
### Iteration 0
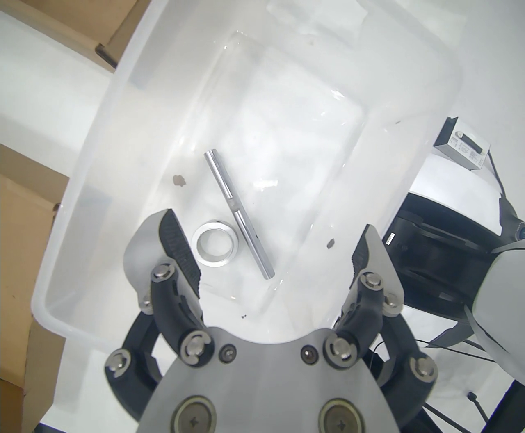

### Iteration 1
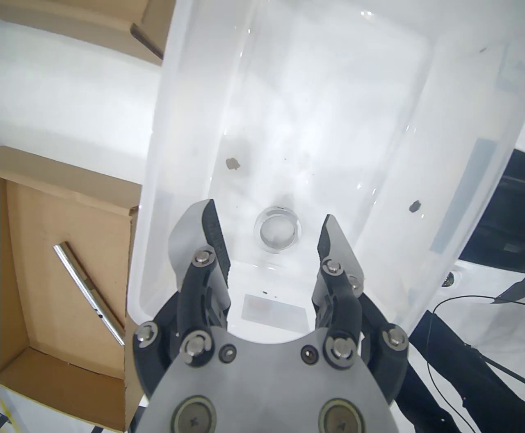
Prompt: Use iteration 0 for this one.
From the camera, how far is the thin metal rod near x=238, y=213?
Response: 216 millimeters

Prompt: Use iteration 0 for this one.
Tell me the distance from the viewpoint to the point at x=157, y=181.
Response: 207 millimeters

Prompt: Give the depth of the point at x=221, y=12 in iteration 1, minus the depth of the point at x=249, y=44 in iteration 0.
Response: -55 millimeters

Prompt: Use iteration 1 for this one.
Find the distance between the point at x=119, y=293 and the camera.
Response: 241 millimeters

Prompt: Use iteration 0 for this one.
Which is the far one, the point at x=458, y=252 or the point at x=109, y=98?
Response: The point at x=458, y=252

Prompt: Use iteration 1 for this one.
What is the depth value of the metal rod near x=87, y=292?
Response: 227 millimeters

